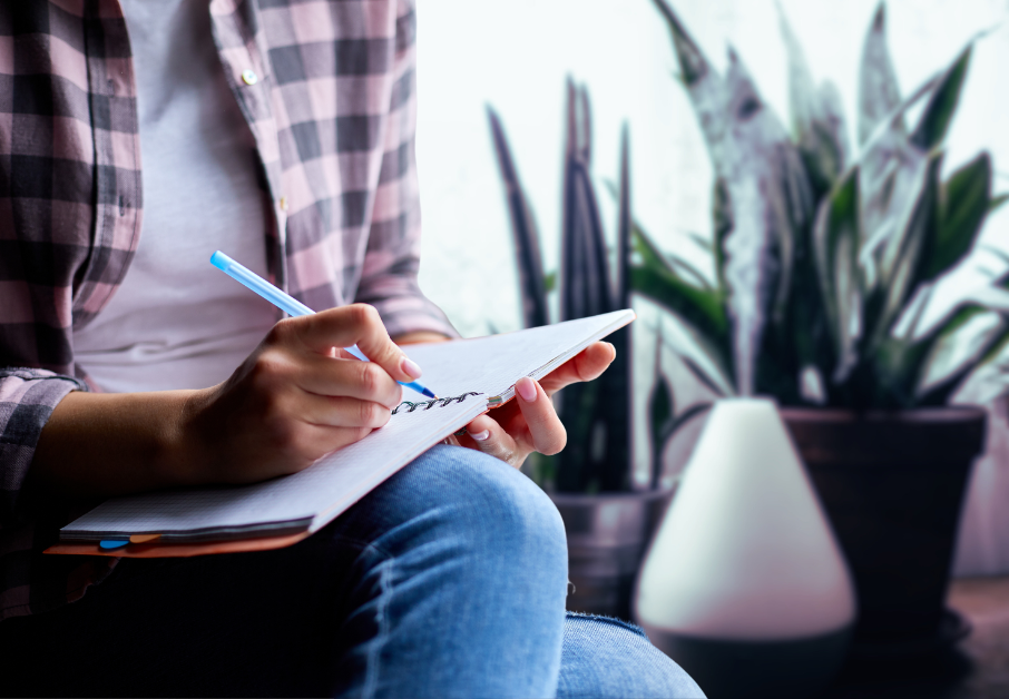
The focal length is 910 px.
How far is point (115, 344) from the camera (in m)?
0.655
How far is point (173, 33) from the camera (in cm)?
66.4
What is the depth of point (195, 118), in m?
0.660
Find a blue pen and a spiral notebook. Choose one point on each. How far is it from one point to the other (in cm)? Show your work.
Blue pen: at (286, 304), depth ≈ 51.3 cm
Spiral notebook: at (345, 466), depth ≈ 44.4 cm
Gap across the image ≈ 9.4 cm
Depth gap = 51.3 - 44.4 = 6.9 cm
Straight-line distance = √(gap across the image² + depth gap²) = √(9.4² + 6.9²) = 11.7 cm
